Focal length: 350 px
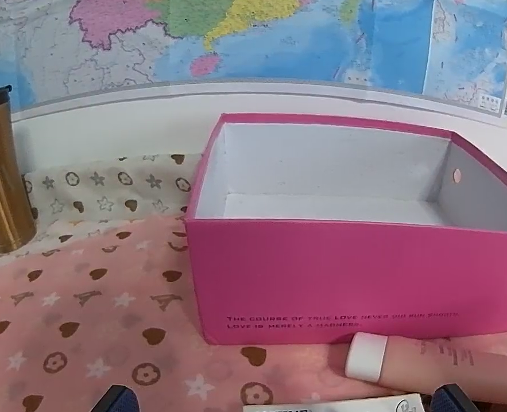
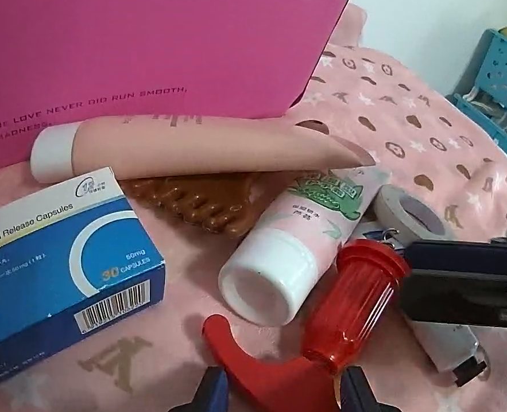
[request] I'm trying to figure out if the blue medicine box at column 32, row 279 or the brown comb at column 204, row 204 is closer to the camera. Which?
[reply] The blue medicine box
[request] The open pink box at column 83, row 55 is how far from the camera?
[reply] 151 millimeters
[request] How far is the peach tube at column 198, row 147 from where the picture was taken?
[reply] 157 millimeters
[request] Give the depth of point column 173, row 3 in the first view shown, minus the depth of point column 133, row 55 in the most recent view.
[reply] 207 millimeters
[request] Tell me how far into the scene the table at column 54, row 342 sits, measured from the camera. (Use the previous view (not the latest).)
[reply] 234 millimeters
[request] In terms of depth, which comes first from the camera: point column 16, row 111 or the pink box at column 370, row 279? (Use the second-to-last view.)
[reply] The pink box at column 370, row 279
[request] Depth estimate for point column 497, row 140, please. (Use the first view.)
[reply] 419 millimeters
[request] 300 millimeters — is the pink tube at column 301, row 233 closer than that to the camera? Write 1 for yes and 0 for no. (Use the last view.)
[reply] 1
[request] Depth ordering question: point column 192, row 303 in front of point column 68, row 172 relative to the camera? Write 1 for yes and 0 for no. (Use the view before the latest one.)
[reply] 1
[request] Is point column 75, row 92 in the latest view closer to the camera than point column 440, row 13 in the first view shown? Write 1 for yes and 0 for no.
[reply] 1
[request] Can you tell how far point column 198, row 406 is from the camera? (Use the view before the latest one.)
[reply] 194 millimeters
